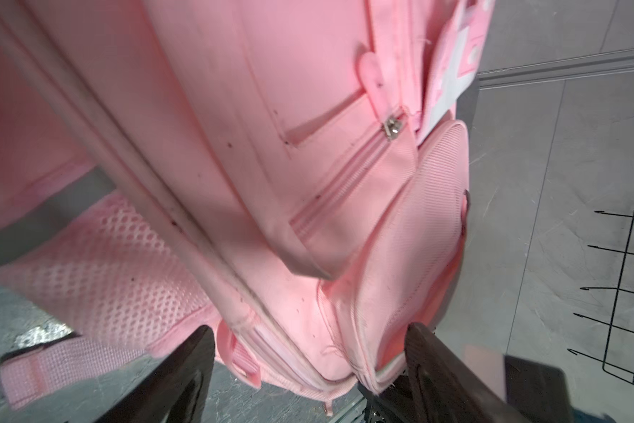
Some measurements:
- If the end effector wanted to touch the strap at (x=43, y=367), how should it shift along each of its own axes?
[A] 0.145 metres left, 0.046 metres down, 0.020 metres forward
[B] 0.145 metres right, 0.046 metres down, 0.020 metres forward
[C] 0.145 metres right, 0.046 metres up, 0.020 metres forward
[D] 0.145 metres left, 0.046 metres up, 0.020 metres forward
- A
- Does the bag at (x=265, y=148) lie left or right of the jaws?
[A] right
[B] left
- B
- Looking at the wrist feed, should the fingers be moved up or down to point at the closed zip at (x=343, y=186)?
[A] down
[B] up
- B
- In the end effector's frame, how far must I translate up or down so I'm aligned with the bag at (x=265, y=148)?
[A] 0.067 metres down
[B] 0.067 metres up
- B
